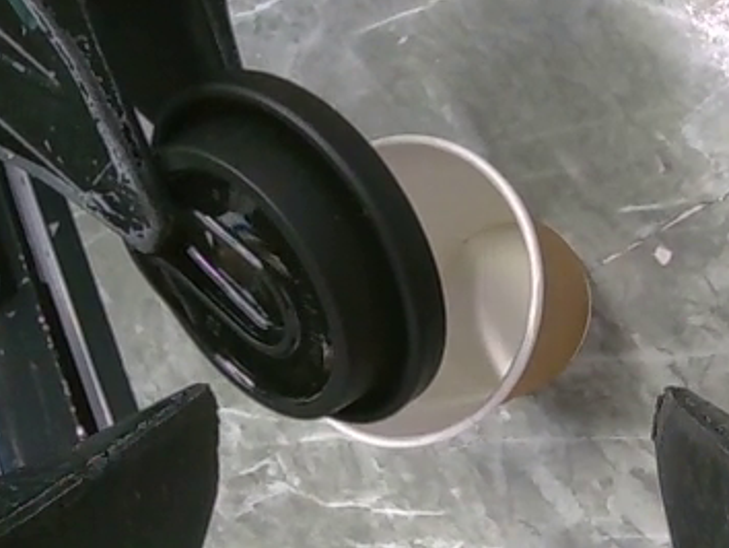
### Using depth, how far is the spot at 342,441 from the spot at 103,456, in inches?
9.4

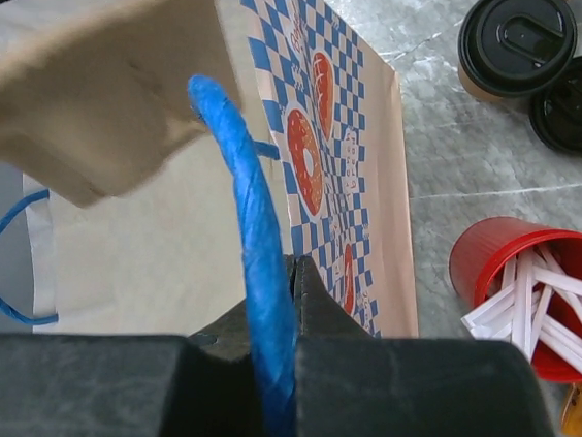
### Using depth, how far is the spot at 550,42 from the spot at 25,359, in inches?
14.9

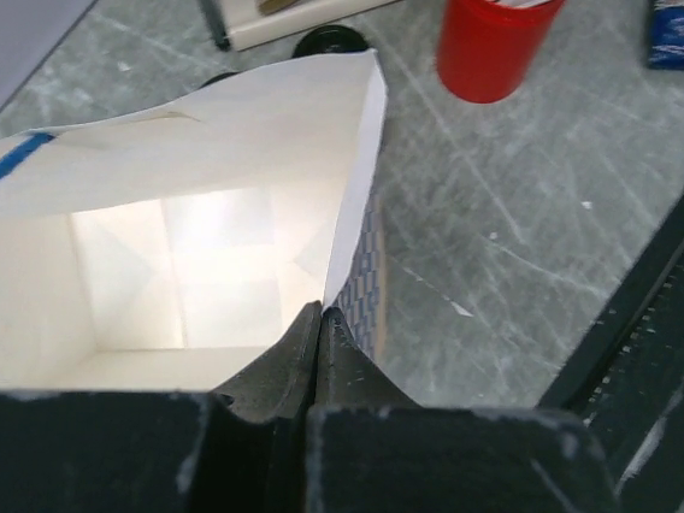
### Using depth, how far is the spot at 538,225 from the spot at 523,393, in inches?
7.0

